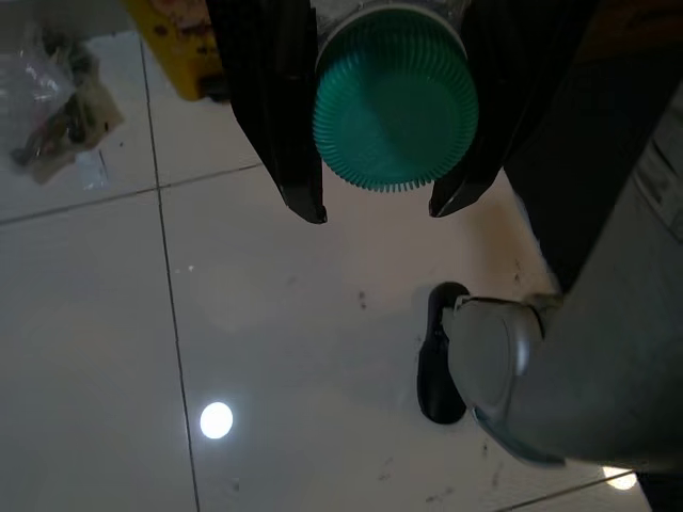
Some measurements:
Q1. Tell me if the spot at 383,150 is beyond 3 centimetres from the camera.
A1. Yes

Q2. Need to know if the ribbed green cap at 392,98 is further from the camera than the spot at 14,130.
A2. No

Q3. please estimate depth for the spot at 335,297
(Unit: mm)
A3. 631 millimetres

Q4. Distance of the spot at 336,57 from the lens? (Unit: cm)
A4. 6.8 centimetres

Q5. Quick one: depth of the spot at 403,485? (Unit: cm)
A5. 56.5 centimetres

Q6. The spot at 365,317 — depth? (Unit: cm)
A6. 62.5 centimetres

